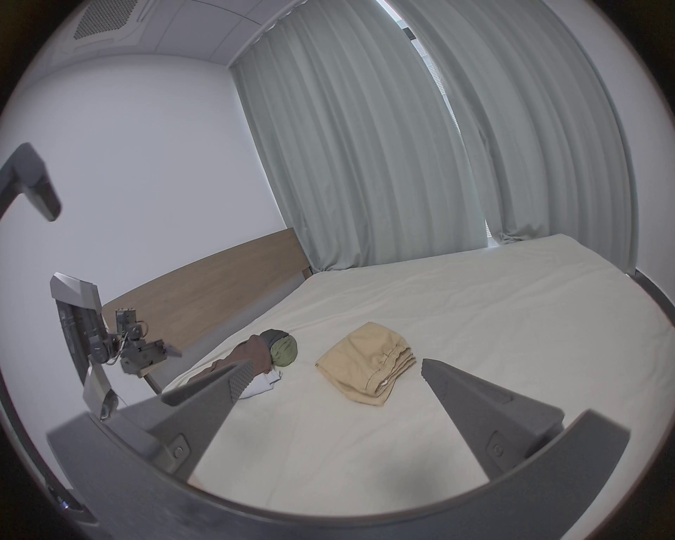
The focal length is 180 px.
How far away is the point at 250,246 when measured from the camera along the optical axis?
1.243 m

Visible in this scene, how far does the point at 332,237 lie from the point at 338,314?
0.810 metres

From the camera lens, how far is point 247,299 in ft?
3.749

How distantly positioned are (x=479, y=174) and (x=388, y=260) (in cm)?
84.3

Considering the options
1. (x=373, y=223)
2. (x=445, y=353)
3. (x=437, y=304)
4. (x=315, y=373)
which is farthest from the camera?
(x=373, y=223)

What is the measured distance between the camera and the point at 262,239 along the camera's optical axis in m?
1.342

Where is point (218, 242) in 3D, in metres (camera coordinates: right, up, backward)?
(-0.781, 0.192, -1.071)

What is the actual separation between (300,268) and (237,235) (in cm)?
60.8

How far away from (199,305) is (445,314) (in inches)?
47.42

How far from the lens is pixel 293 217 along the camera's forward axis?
1.547 meters

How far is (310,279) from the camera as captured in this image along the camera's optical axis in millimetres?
1540

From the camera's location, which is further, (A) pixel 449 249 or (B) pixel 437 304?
(A) pixel 449 249

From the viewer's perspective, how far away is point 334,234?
4.817ft

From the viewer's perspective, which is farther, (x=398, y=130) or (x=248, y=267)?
(x=248, y=267)

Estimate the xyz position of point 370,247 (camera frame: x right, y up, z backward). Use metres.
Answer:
(0.262, 0.182, -1.396)

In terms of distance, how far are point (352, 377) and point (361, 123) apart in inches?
54.77

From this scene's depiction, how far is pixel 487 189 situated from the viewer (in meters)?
0.830

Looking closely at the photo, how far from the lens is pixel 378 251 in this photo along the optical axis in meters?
1.356

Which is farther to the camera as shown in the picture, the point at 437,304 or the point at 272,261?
the point at 272,261

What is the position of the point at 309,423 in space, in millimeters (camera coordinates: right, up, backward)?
(-65, -373, -364)

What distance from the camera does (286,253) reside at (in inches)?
59.34

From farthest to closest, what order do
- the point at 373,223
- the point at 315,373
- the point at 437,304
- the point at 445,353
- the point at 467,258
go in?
the point at 373,223, the point at 467,258, the point at 437,304, the point at 315,373, the point at 445,353

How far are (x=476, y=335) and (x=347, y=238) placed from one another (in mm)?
1137
